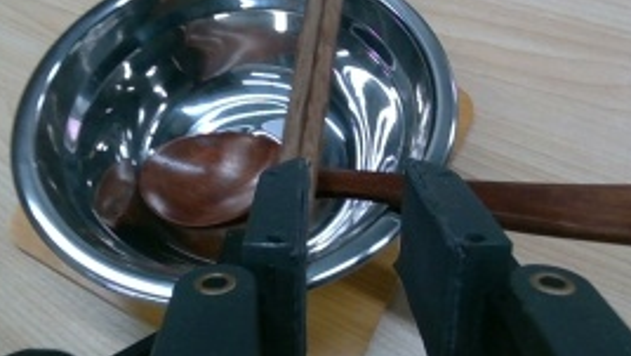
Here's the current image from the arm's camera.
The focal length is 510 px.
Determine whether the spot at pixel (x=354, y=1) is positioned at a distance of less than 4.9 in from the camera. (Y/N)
N
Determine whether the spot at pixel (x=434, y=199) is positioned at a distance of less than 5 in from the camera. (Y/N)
Y
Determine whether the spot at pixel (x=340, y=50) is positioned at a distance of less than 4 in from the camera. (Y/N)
N
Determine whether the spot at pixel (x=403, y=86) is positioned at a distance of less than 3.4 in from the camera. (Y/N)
N
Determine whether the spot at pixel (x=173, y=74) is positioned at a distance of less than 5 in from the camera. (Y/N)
N
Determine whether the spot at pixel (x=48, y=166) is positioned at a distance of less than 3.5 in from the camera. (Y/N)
N
